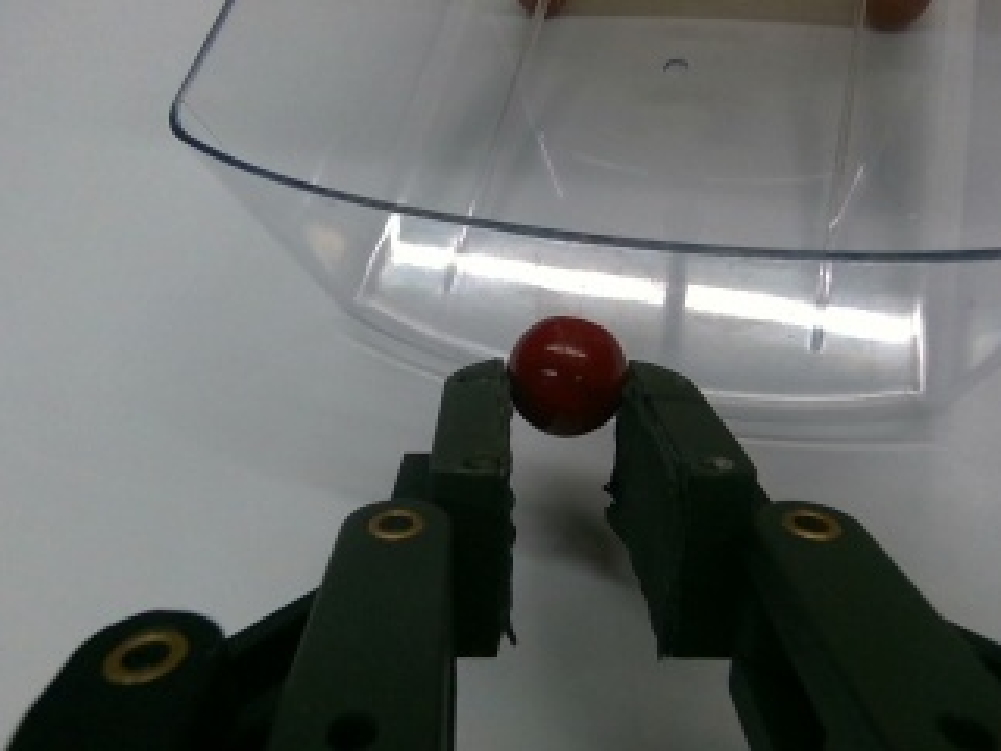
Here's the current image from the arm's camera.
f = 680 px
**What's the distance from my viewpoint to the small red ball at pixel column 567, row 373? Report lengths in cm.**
9

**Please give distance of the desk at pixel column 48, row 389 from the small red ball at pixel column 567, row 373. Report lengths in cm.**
13

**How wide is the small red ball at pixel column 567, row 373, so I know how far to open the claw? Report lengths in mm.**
15

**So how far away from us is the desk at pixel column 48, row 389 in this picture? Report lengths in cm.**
16

